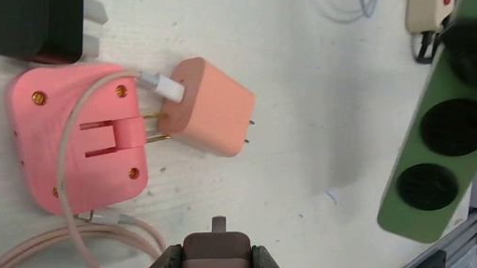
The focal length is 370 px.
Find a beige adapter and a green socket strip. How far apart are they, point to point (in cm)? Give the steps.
Beige adapter: at (211, 121), depth ≈ 19.2 cm
Green socket strip: at (456, 121), depth ≈ 21.0 cm
Difference across the image ≈ 14.1 cm
Depth difference = 21.0 - 19.2 = 1.8 cm
Distance = √(difference across the image² + depth difference²) = √(14.1² + 1.8²) = 14.2 cm
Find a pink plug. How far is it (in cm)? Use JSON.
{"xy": [107, 168], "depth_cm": 17.1}
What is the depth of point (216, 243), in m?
0.139
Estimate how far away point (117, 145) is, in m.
0.174
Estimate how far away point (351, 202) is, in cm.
36.2
